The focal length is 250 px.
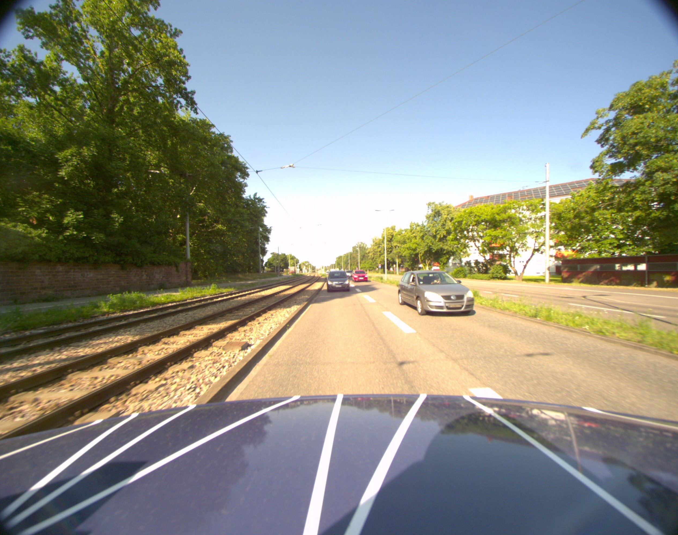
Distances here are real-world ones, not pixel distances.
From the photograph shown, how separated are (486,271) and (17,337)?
39.8 m

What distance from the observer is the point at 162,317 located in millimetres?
9454

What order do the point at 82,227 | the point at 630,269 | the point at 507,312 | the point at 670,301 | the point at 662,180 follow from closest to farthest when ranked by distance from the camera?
the point at 507,312 < the point at 670,301 < the point at 662,180 < the point at 82,227 < the point at 630,269

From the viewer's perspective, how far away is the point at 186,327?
750 centimetres

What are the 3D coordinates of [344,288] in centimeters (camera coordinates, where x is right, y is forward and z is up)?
(43, 1777, -154)

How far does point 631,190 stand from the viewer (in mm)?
14507

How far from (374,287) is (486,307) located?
12320 millimetres

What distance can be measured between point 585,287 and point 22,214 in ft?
107

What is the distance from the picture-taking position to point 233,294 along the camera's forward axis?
1704 centimetres

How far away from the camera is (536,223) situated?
2289 cm

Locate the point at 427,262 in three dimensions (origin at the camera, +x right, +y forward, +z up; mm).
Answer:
(18852, 52029, 1045)

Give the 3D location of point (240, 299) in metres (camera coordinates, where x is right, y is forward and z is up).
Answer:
(-5.65, 14.09, -1.82)

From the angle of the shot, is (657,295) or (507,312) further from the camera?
(657,295)

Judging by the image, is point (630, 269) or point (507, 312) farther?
point (630, 269)

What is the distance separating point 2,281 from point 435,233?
4291 cm

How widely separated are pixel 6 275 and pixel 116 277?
511 centimetres

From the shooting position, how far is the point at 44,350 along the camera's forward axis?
549 centimetres

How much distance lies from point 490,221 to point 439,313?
82.9 ft

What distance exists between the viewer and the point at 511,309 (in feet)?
26.5

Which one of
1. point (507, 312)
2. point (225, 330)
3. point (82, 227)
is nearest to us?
point (225, 330)

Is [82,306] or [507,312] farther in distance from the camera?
[82,306]

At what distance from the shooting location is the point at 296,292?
60.5 ft

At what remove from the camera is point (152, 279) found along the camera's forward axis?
739 inches
